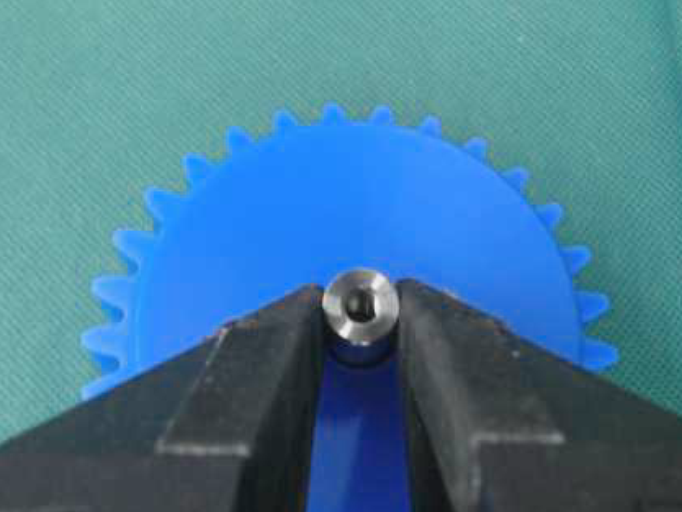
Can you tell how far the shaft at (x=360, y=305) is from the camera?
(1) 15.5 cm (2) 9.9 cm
1
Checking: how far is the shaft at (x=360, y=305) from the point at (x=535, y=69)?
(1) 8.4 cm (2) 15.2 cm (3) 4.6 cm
1
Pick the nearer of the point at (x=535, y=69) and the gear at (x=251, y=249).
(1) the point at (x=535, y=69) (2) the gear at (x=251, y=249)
2
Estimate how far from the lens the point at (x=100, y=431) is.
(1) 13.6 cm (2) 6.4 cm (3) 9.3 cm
3
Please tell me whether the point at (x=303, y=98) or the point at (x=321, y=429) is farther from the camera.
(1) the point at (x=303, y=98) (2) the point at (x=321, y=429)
1
